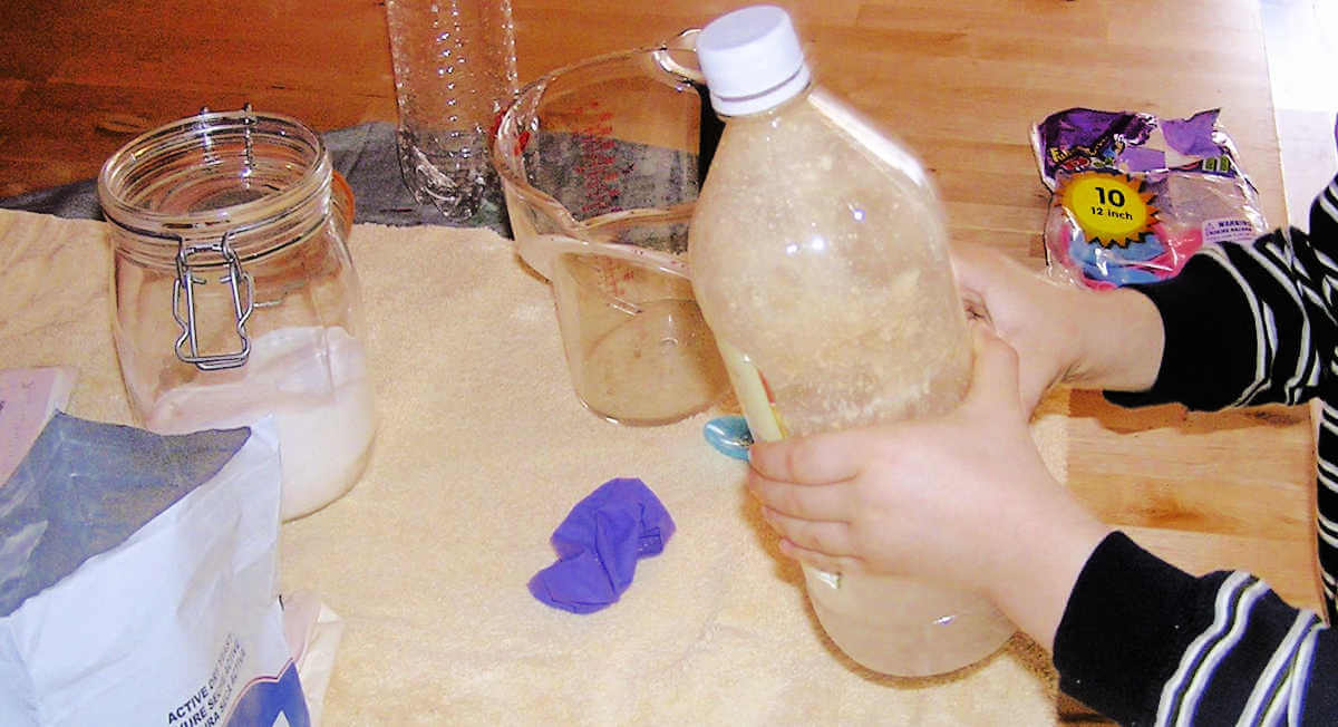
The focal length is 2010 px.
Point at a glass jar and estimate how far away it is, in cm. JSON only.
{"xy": [242, 291], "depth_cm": 83.1}
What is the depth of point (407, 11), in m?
1.126
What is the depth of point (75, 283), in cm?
95.7
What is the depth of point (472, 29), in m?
1.117
